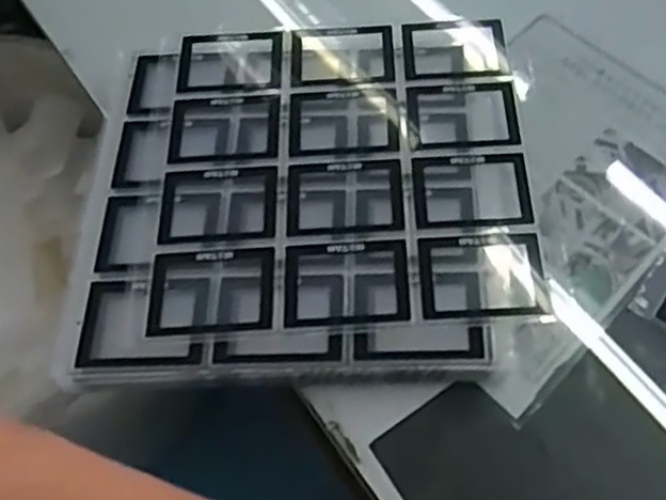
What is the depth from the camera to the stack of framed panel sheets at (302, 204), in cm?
56.9
